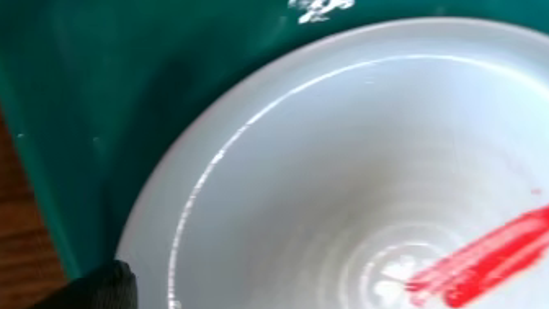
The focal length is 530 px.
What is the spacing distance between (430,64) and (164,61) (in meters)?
0.078

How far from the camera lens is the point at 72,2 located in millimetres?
153

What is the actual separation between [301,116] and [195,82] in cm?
3.4

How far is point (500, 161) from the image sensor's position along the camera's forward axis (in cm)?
16.7

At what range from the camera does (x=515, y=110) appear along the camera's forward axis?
0.158 meters

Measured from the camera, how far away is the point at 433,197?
17.2 centimetres

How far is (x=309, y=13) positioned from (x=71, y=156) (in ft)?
0.263

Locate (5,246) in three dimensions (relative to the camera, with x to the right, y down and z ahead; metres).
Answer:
(-0.083, 0.028, 0.182)

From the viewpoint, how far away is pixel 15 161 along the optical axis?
172 millimetres

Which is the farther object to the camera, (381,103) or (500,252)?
(500,252)

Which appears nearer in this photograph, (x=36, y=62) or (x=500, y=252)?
(x=36, y=62)

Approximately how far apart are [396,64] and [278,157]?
45mm

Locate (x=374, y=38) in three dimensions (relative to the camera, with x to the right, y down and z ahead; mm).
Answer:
(27, -31, 140)

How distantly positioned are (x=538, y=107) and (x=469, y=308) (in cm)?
7.8

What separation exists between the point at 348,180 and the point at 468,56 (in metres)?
0.054

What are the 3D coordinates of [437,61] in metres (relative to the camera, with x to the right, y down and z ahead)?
(0.048, -0.027, 0.149)

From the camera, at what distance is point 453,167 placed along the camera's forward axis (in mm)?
168

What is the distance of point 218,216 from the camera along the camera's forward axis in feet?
0.564

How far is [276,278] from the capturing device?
0.184m

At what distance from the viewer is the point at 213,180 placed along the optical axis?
16.3 cm

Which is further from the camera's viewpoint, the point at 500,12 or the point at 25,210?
the point at 25,210
